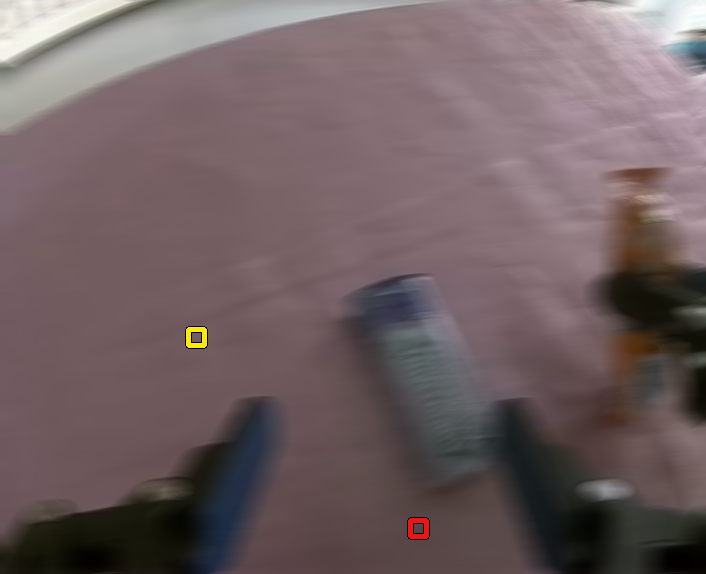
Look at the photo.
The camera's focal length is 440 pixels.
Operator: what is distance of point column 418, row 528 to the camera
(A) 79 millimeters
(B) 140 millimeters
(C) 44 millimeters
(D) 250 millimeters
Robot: (B) 140 millimeters
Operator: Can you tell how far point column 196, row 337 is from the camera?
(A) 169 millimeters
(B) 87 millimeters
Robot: (A) 169 millimeters
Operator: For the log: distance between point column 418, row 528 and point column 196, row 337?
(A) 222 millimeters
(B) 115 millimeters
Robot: (B) 115 millimeters
